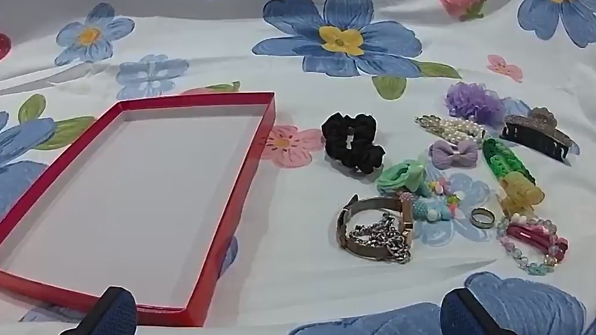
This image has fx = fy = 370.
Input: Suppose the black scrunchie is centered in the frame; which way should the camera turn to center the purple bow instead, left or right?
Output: right
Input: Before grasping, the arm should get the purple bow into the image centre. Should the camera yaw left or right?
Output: right
